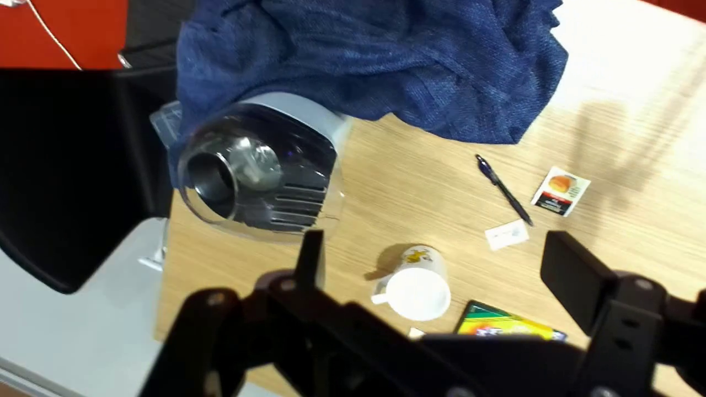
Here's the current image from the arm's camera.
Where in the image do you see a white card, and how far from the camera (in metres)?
(507,235), 0.634 m

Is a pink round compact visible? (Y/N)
N

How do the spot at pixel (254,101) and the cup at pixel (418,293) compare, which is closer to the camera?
spot at pixel (254,101)

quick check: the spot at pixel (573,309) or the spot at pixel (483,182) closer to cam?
spot at pixel (573,309)

